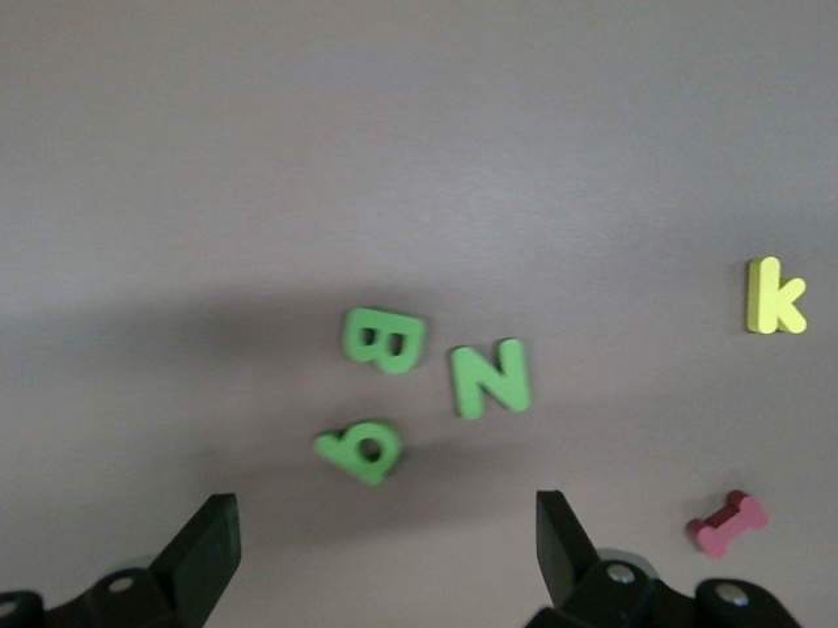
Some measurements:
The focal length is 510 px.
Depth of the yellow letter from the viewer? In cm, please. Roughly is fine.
22 centimetres

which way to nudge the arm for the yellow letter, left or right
right

